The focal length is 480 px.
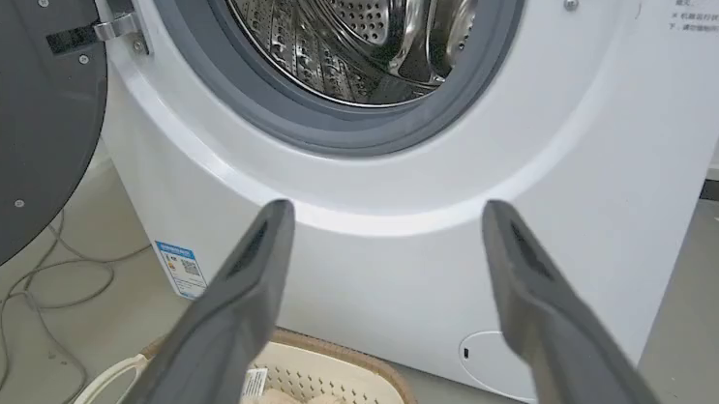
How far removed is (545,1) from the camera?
0.305 metres

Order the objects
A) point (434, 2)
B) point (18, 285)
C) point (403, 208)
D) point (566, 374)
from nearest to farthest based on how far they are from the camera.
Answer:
point (566, 374) → point (403, 208) → point (434, 2) → point (18, 285)

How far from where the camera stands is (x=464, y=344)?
0.510m

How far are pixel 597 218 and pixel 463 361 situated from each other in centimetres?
24.7

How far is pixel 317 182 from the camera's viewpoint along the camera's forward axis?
0.487 m

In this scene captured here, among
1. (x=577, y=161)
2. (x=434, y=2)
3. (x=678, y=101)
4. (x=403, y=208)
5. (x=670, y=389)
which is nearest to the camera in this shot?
(x=678, y=101)

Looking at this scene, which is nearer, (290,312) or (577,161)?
(577,161)

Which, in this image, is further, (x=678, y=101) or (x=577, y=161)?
(x=577, y=161)

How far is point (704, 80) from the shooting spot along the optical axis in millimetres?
274

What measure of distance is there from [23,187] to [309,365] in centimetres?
32.3

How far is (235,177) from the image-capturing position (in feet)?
1.721

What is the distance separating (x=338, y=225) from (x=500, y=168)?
180 mm

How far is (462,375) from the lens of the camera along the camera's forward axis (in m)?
0.549

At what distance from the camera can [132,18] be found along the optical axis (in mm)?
464

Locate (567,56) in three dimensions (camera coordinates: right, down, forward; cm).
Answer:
(14.3, -10.0, 31.7)

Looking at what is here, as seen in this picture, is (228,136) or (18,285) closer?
(228,136)

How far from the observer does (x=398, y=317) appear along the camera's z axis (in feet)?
1.745

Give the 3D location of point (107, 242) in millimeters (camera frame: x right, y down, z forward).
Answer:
(-479, 76, 929)

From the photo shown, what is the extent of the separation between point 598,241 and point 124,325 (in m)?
0.683

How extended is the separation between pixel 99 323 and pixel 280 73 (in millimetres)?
506

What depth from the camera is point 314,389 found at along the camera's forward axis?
1.675 feet

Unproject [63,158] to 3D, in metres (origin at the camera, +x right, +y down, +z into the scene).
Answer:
(-0.286, -0.042, 0.469)

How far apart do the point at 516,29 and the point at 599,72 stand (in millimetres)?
63
